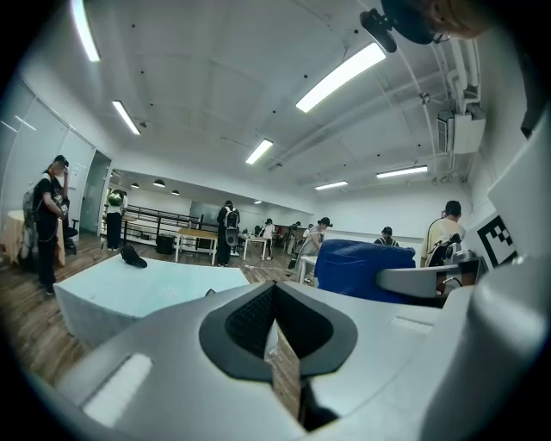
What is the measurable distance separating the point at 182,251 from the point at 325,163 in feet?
16.889

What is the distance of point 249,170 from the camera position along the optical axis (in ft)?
14.554

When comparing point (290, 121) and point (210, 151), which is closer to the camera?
point (290, 121)

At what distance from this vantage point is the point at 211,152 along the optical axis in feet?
12.293

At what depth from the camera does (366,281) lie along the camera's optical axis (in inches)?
5.63

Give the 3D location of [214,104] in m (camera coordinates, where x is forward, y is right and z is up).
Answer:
(2.187, -1.310, 2.503)

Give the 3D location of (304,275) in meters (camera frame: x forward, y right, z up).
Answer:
(2.269, 0.570, -1.088)

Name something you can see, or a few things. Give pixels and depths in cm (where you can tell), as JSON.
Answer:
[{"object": "blue cloth", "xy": [366, 272], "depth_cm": 14.7}, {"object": "table", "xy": [147, 288]}]

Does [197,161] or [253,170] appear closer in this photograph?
[197,161]

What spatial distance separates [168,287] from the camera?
607mm

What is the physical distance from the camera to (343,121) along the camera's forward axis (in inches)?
80.90

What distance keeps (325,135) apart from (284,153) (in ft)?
4.578

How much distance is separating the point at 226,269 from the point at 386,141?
3.778 metres

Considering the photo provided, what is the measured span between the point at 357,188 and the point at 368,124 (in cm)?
257.4

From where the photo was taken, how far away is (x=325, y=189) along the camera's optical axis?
5404 millimetres

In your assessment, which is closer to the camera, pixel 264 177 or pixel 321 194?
pixel 264 177

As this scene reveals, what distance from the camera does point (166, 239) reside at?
9.164 ft

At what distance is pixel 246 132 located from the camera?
3.043 metres
